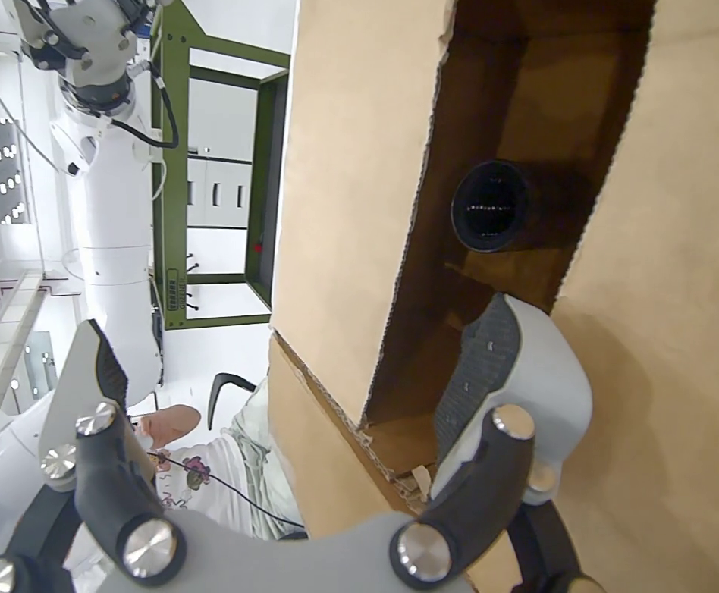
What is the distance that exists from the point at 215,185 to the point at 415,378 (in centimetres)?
163.8

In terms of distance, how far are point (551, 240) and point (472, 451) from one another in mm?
200

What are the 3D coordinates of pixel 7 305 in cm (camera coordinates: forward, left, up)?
(492.8, 571.5, -14.9)

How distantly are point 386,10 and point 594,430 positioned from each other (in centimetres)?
16.1

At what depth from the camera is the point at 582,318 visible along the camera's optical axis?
10.1 cm

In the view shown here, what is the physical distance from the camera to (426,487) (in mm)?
172

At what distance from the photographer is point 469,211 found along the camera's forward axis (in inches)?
8.80

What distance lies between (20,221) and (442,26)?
7.474 meters

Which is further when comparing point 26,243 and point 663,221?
point 26,243

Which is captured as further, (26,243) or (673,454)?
(26,243)

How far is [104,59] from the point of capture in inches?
10.81

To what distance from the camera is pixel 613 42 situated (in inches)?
8.26

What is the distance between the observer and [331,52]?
0.174 m

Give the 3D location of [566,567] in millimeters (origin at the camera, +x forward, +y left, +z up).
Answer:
(74, -42, -54)

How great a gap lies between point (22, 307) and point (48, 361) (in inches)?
40.70

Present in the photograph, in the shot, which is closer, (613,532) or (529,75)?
(613,532)

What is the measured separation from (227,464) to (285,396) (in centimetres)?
70.7

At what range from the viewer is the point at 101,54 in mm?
270

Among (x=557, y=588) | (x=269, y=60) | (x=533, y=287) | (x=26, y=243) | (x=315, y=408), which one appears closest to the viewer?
(x=557, y=588)

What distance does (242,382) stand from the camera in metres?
1.071

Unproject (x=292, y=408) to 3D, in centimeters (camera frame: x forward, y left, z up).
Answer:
(25.8, 5.0, -8.1)

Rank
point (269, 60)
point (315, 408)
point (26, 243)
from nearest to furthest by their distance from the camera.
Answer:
1. point (315, 408)
2. point (269, 60)
3. point (26, 243)

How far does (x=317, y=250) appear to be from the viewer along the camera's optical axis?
0.692 ft
